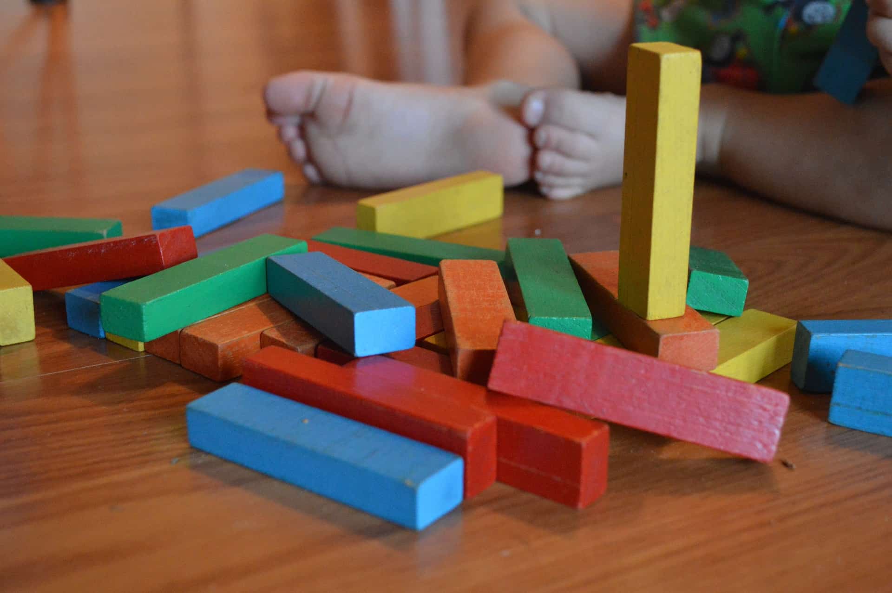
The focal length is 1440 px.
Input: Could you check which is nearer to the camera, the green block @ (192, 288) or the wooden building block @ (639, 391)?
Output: the wooden building block
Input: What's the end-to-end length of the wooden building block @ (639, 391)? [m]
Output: 0.094 m
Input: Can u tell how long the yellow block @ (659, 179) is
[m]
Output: 0.095 m
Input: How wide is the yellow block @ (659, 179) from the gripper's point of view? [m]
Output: 0.023 m
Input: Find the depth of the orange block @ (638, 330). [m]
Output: 0.508 m
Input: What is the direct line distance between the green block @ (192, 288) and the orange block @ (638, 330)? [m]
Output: 0.167 m
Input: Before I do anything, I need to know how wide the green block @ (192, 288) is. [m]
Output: 0.023 m
